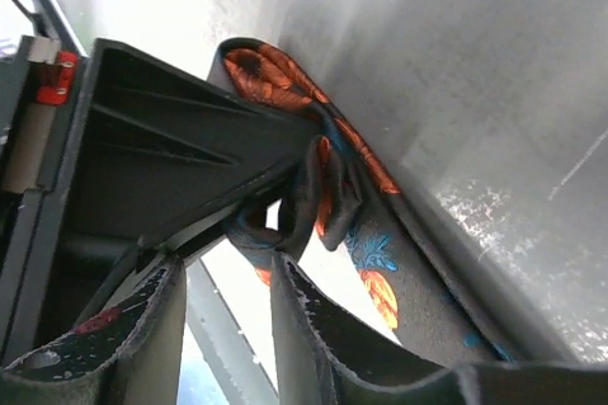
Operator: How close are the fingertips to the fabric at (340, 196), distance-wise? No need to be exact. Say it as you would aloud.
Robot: Four centimetres.
